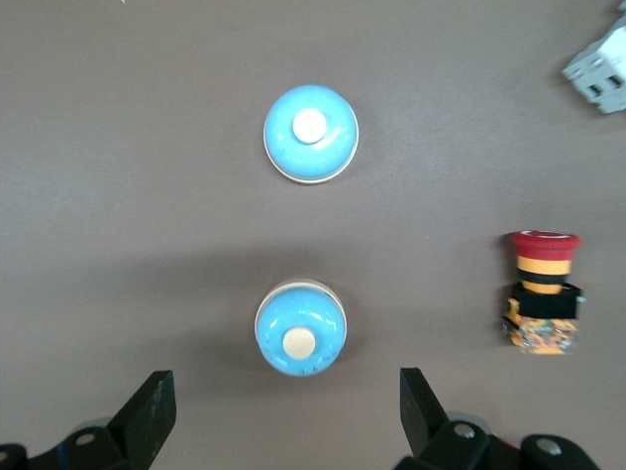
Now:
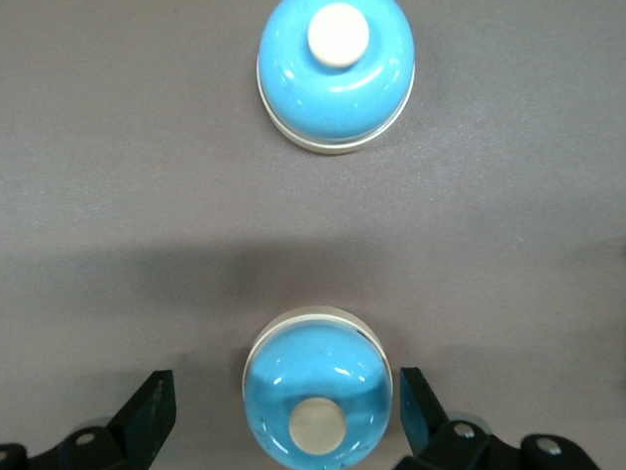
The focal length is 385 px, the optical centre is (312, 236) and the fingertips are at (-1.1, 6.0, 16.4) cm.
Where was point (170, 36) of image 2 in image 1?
[209, 110]
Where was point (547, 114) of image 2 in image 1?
[442, 160]
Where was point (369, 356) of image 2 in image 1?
[332, 307]
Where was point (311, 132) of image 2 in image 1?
[296, 174]
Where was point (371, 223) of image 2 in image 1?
[335, 227]
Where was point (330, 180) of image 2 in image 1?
[309, 200]
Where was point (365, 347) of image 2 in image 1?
[329, 302]
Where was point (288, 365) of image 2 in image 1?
[282, 312]
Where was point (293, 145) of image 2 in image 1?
[286, 179]
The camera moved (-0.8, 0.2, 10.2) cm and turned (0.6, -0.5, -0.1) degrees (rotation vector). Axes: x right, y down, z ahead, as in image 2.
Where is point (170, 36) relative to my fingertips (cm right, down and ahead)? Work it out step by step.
Match in image 1: (209, 110)
Lens distortion: small
Without the rotation = (209, 110) rotated by (-0.6, 0.5, 0.1) degrees = (213, 115)
Parallax in y = 115 - 36 = 79 px
Pixels from centre = 115 - 236 = -121 px
Depth = (focal length · move down - pixels from centre · move ahead) / parallax = (385 · 0.2 - (-121) · 10.2) / 79 = (77 - (-1234.2)) / 79 = 1311.2 / 79 = 16.6 cm
Right of the camera = (x - centre x) · depth / focal length = (170 - 312) · 16.6 / 385 = -6.1 cm
Down from the camera = (y - centre y) · depth / focal length = (36 - 236) · 16.6 / 385 = -8.6 cm
From the fingertips = (right, down, depth) - fingertips = (-6.1, -8.6, 16.6) - (-1.1, 6.0, 16.4) = (-5.0, -14.6, 0.2) cm
Between the fingers? no
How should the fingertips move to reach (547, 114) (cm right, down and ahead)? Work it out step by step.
Match in image 1: (442, 160)
Lens distortion: small
Without the rotation = (442, 160) rotated by (-0.6, 0.5, 0.1) degrees = (446, 164)
Parallax in x = 446 - 547 = -101 px
Pixels from centre = 446 - 312 = 134 px
Depth = (focal length · move right - pixels from centre · move ahead) / parallax = (385 · (-0.8) - 134 · 10.2) / (-101) = (-308 - 1366.8) / (-101) = -1674.8 / (-101) = 16.6 cm
Right of the camera ≈ 10.3 cm
Down from the camera ≈ -5.3 cm
From the fingertips = (right, down, depth) - fingertips = (10.3, -5.3, 16.6) - (-1.1, 6.0, 16.4) = (11.4, -11.3, 0.2) cm
Between the fingers? no
